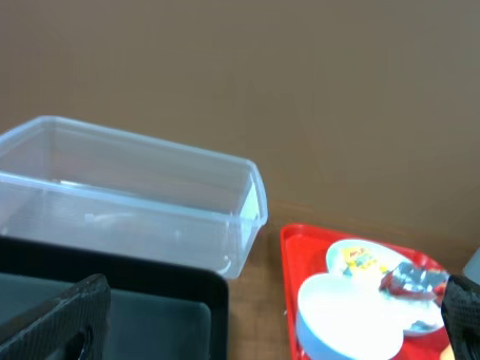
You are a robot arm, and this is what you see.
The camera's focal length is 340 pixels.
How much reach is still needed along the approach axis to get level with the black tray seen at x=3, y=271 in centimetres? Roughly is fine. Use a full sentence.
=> Moving straight along its axis, the tool tip reaches the level of the black tray seen at x=3, y=271 after 19 cm.
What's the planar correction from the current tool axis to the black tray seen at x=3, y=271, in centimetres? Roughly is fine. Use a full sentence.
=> The alignment correction needed for the black tray seen at x=3, y=271 in the gripper's frame is 28 cm to the left and 17 cm down.
